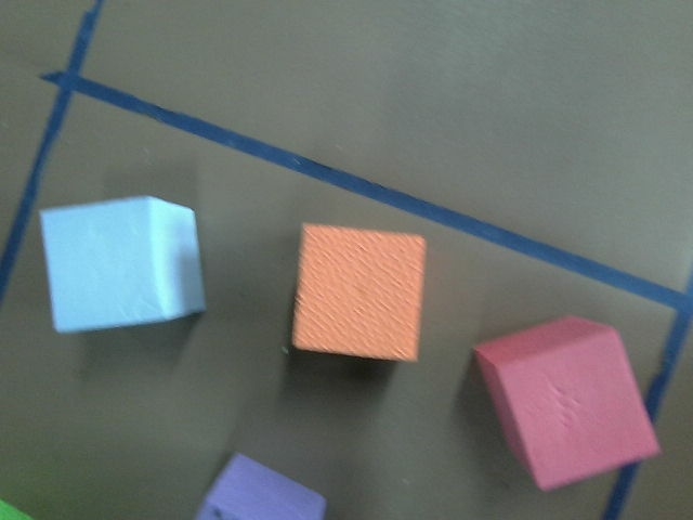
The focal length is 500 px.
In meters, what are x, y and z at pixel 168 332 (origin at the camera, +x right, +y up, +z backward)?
(-0.098, -0.041, -0.274)

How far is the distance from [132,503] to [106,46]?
253 mm

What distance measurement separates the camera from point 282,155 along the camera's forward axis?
0.885 feet

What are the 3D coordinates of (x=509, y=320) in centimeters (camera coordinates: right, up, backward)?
(8.5, -3.2, -26.0)

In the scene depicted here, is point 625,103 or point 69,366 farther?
point 69,366

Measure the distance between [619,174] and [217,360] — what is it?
234 mm

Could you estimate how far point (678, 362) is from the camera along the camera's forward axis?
0.254 m

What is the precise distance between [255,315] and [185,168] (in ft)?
0.291

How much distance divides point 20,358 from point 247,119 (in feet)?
0.606

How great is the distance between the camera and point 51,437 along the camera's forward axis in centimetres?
27.8

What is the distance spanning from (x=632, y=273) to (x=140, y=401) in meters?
0.271

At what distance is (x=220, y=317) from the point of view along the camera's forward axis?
0.272 m

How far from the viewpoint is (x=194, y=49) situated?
274 millimetres

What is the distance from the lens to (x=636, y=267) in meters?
0.257

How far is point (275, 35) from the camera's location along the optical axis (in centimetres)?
27.1

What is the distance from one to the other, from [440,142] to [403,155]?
2.0 centimetres

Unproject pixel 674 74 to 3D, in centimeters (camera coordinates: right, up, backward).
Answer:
(16.8, 9.5, -25.6)

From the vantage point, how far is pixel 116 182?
27.4 cm

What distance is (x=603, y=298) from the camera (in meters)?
0.257
